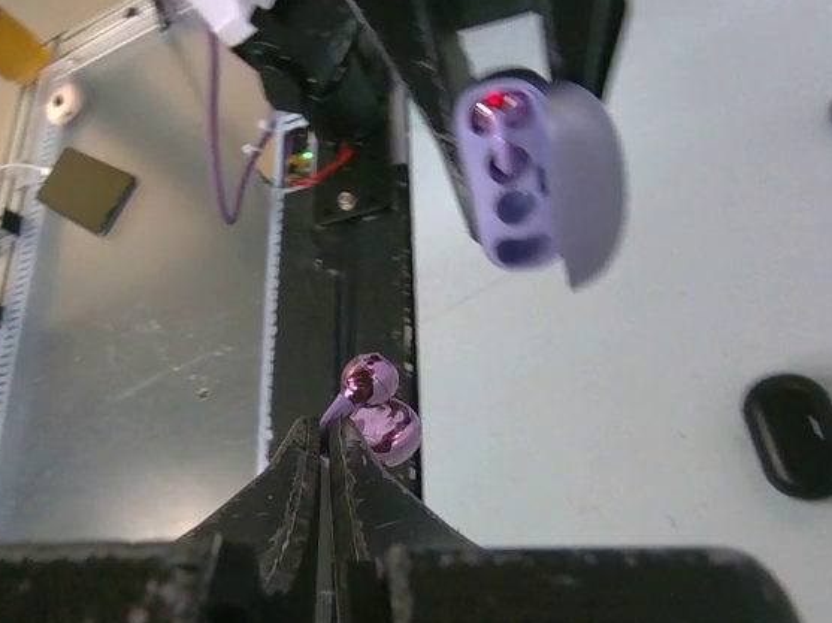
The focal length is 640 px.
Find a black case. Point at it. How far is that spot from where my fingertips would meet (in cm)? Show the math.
Where the fingertips would meet: pixel (327, 430), depth ~ 14.9 cm
Black case: pixel (799, 434), depth ~ 31.9 cm
Ahead = object depth - fingertip depth = 31.9 - 14.9 = 17.0 cm
Right of the fingertips ~ 23.6 cm
Down from the fingertips ~ 2.2 cm
Straight-line distance = sqrt(ahead**2 + right**2 + down**2) = sqrt(17.0**2 + 23.6**2 + 2.2**2) = 29.2 cm
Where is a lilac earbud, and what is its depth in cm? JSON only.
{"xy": [378, 417], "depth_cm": 14.7}
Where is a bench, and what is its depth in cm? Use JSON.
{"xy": [663, 293], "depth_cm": 39.2}
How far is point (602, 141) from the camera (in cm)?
16.5
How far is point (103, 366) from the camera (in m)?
0.625
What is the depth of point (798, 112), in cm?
38.6
